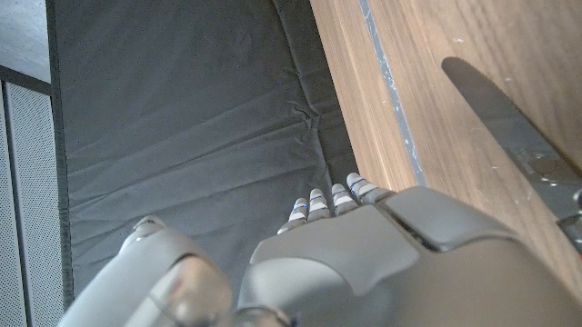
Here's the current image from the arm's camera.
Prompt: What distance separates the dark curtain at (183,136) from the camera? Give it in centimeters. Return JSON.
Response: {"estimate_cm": 57.1}

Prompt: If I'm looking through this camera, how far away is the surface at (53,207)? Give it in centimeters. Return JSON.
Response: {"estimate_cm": 62.0}

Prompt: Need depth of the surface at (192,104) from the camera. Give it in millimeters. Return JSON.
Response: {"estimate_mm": 577}

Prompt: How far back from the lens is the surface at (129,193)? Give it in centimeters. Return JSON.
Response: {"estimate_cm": 58.1}

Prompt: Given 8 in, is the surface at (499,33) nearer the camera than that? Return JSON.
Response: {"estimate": true}

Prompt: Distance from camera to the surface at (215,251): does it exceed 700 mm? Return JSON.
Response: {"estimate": false}

